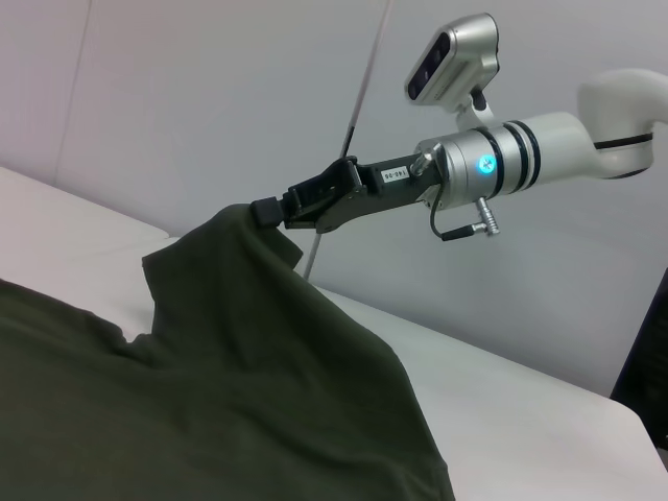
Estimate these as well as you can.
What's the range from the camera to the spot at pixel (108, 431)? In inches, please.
14.7 inches.
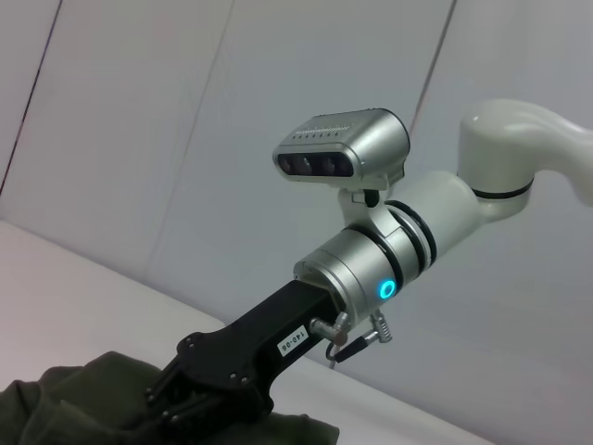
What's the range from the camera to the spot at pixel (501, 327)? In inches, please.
31.5 inches.
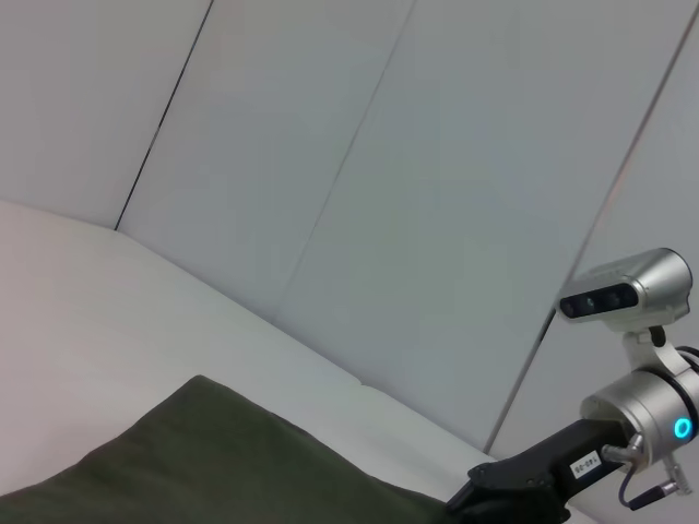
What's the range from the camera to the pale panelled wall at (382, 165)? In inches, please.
39.4 inches.
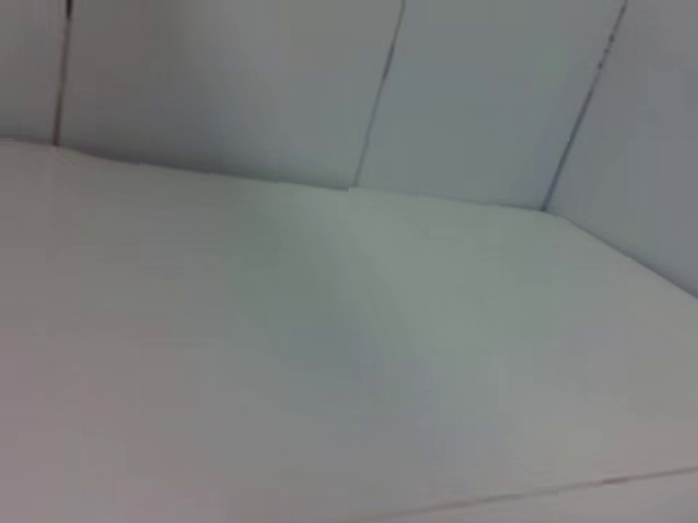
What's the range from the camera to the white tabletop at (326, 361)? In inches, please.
19.8 inches.
